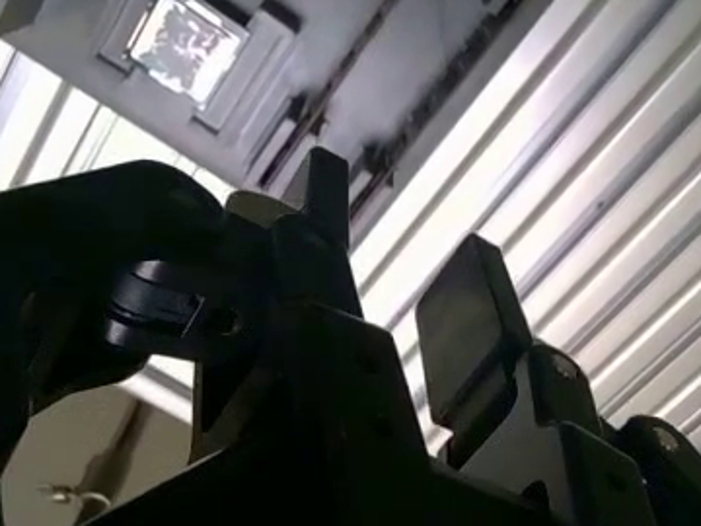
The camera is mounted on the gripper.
**Please give distance of pixel (544, 291) from pixel (571, 170).
A: 6.0 cm
B: 3.0 cm**
A: 6.0 cm

**Compute the depth of pixel (441, 166) in camera coordinates.
A: 32.9 cm
B: 132.7 cm
C: 66.0 cm
D: 266.8 cm**
A: 32.9 cm

**Between pixel (544, 291) and pixel (441, 43), what's closest to the camera?
A: pixel (441, 43)
B: pixel (544, 291)**
A: pixel (441, 43)

**Please estimate how far pixel (441, 43) lies from pixel (226, 43).
A: 13.2 cm
B: 21.4 cm
C: 34.6 cm
D: 8.2 cm**
D: 8.2 cm

**Quick one: depth of pixel (483, 338)?
A: 23.6 cm
B: 7.1 cm
C: 3.9 cm
D: 13.0 cm**
D: 13.0 cm

